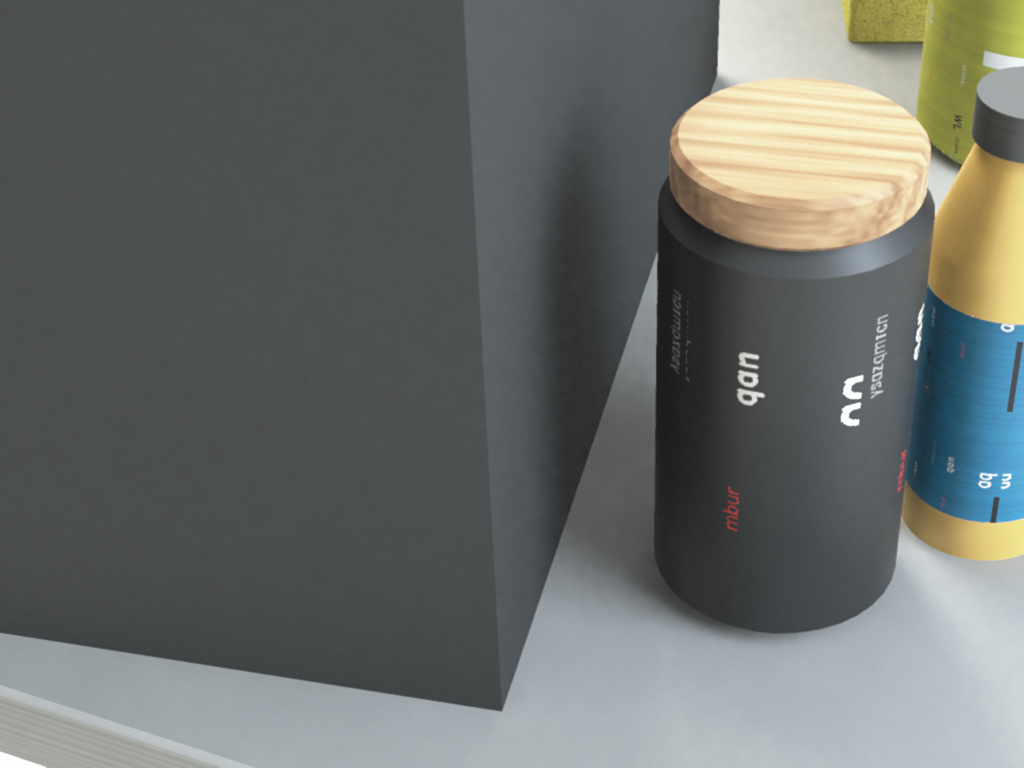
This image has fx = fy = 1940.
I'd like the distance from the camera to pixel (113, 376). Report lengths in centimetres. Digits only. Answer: 49.6
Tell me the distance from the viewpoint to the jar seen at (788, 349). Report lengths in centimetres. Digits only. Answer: 49.0
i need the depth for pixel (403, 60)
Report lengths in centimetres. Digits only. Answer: 42.0
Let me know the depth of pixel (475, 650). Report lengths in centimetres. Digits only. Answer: 52.5
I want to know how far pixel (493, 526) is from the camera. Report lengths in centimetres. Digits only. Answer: 49.7
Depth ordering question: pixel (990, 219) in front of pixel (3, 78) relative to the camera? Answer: no
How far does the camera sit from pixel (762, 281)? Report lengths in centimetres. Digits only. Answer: 47.9
